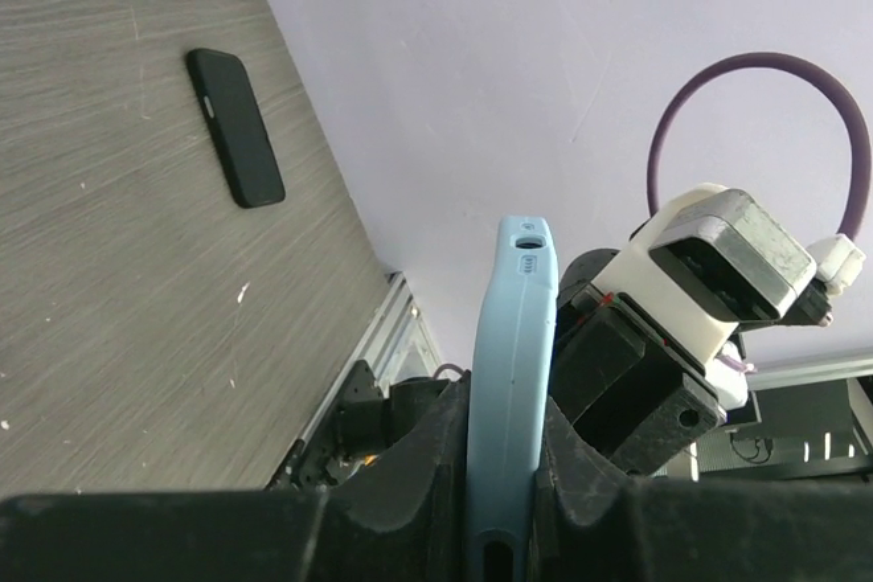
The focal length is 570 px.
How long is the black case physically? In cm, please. 15
